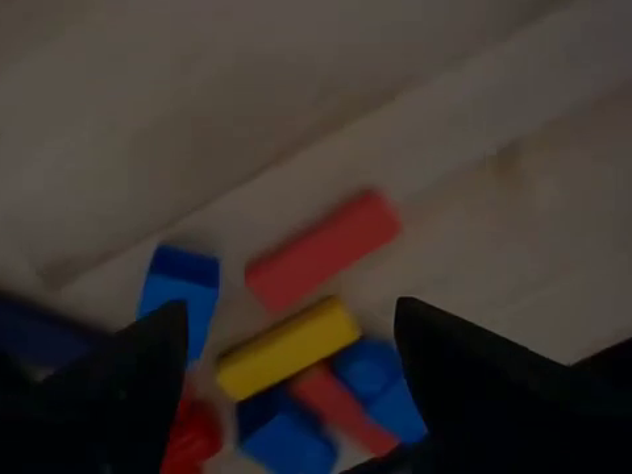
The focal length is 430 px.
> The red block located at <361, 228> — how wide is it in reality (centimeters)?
~2.4 centimeters
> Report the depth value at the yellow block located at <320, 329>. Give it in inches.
~8.5 inches
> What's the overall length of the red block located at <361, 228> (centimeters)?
~7.7 centimeters
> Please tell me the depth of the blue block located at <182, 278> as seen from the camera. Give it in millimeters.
~185 millimeters
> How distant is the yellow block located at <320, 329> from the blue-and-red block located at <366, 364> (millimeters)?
~30 millimeters
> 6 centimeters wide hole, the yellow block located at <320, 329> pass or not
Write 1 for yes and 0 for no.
1
